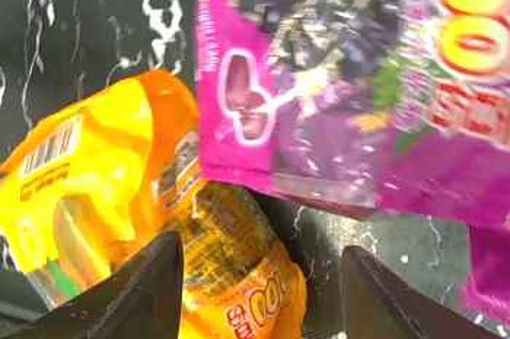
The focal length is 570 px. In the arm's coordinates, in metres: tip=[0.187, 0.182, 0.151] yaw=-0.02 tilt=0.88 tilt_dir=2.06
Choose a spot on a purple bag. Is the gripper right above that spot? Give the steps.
Purple bag: at (433, 47)
Spot straight below the gripper: (348, 219)
Error right in the picture ≈ 0.030 m
Error up in the picture ≈ 0.057 m
Picture right, in the arm's axes = (cos(yaw), sin(yaw)) = (cos(-0.02), sin(-0.02)) = (1.000, -0.020)
Picture up, in the arm's axes = (-sin(yaw), cos(yaw)) = (0.020, 1.000)
Move = error right × picture right + error up × picture up = 0.030 × (1.000, -0.020) + 0.057 × (0.020, 1.000) = (0.031, 0.056) m
Target = tip + move = (0.187, 0.182) + (0.031, 0.056) = (0.218, 0.238) m
Distance to move = √(0.031² + 0.056²) = 0.064 m
Lined up (within 0.02 m)? 0.064 ≥ 0.02, so no
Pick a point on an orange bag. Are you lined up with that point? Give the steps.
Orange bag: at (102, 178)
Spot straight below the gripper: (348, 219)
Error right in the picture ≈ -0.115 m
Error up in the picture ≈ 0.010 m
Picture right, in the arm's axes = (cos(yaw), sin(yaw)) = (cos(-0.02), sin(-0.02)) = (1.000, -0.020)
Picture up, in the arm's axes = (-sin(yaw), cos(yaw)) = (0.020, 1.000)
Move = error right × picture right + error up × picture up = -0.115 × (1.000, -0.020) + 0.010 × (0.020, 1.000) = (-0.115, 0.012) m
Target = tip + move = (0.187, 0.182) + (-0.115, 0.012) = (0.072, 0.194) m
Distance to move = √((-0.115)² + 0.012²) = 0.116 m
Lined up (within 0.02 m)? 0.116 ≥ 0.02, so no
